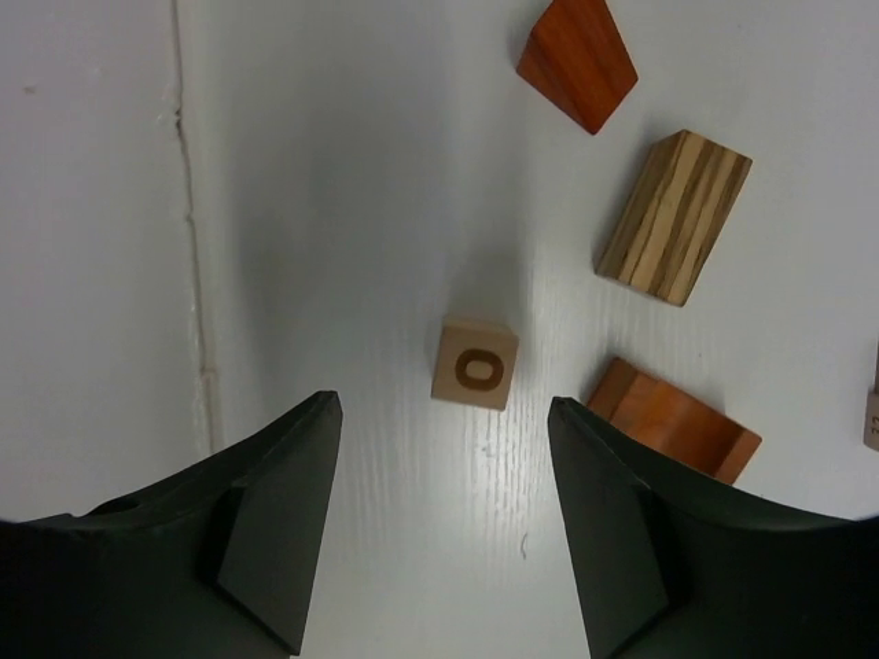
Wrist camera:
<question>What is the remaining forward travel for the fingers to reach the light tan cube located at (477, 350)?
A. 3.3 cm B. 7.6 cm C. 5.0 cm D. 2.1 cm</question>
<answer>C</answer>
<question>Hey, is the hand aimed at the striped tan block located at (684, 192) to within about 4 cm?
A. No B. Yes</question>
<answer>A</answer>
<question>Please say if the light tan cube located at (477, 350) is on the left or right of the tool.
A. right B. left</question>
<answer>A</answer>
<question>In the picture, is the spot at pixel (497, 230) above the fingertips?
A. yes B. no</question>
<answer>A</answer>
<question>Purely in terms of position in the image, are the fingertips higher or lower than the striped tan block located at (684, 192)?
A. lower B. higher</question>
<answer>A</answer>
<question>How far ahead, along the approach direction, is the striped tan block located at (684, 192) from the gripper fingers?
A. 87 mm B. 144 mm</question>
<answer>A</answer>
